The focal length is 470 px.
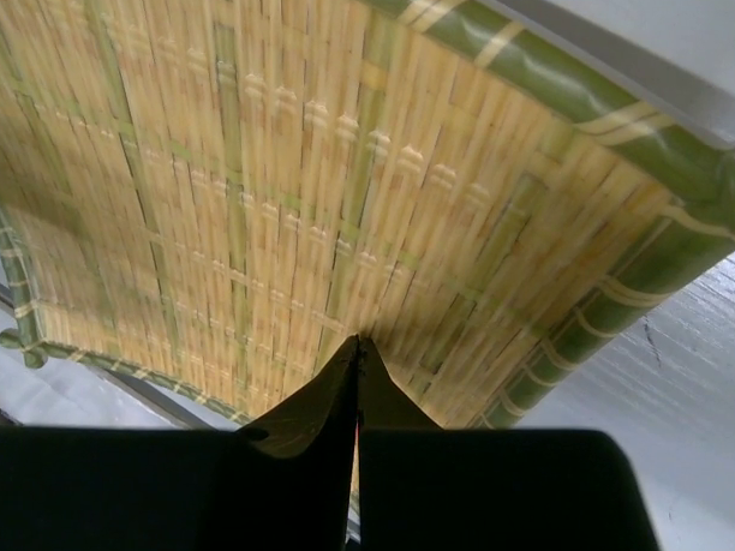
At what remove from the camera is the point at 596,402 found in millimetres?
123

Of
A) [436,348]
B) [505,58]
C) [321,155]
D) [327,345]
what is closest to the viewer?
[505,58]

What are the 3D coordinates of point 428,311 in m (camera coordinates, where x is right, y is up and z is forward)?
(0.016, -0.010, 0.127)

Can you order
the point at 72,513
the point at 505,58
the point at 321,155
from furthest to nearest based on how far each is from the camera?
the point at 321,155, the point at 505,58, the point at 72,513

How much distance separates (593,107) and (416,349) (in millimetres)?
84

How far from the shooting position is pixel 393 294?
129mm

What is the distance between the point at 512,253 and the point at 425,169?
2.7cm

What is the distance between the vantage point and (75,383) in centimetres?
38.6

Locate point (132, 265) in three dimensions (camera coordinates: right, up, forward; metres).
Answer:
(-0.089, 0.004, 0.181)

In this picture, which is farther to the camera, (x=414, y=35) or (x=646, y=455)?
(x=646, y=455)

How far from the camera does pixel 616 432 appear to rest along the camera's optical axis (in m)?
0.127

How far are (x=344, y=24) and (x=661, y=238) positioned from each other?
0.232 ft

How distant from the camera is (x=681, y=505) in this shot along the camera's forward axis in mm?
136

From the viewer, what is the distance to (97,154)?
14.5cm

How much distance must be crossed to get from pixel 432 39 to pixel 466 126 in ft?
0.056

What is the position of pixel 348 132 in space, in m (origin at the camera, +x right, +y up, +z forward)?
(-0.004, 0.031, 0.102)

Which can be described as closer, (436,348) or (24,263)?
(436,348)

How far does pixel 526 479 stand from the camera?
1.23 inches

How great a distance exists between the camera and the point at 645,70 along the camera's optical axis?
2.76 inches

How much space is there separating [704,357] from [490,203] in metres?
0.057

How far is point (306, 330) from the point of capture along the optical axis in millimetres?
159
